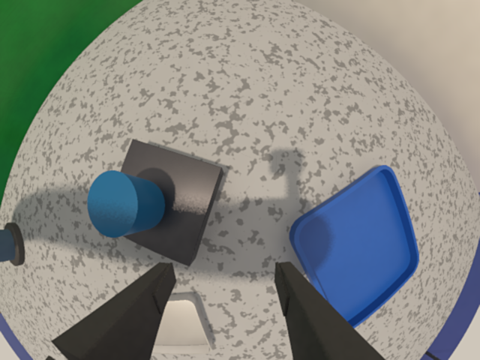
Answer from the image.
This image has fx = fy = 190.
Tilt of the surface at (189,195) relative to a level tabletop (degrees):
0
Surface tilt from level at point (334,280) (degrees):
0
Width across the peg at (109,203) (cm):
5
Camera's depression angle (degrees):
83
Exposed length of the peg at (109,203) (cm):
5
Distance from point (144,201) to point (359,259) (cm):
25
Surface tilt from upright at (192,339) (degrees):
90
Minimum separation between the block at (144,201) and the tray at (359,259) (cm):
9
